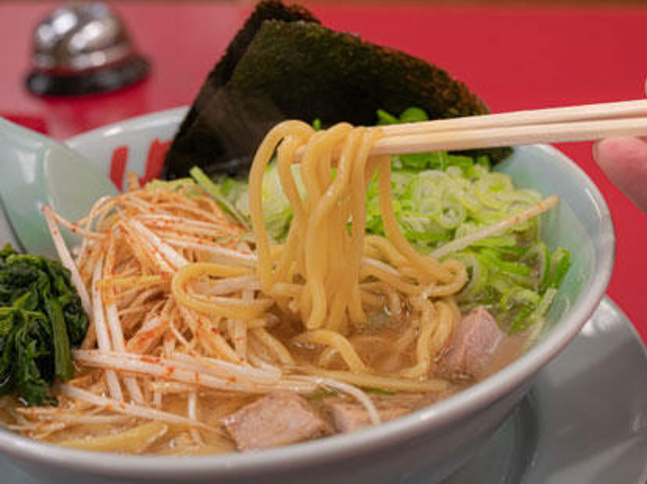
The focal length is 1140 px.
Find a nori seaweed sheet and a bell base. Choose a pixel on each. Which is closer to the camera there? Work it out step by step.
Nori seaweed sheet: pixel (305, 92), depth ≈ 49.4 cm
Bell base: pixel (88, 80), depth ≈ 75.5 cm
Comparison: 49.4 < 75.5
Closer: nori seaweed sheet
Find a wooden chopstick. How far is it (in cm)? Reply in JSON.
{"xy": [557, 114], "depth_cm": 39.2}
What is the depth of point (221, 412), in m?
0.399
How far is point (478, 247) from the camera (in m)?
0.450
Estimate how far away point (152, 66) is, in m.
0.788
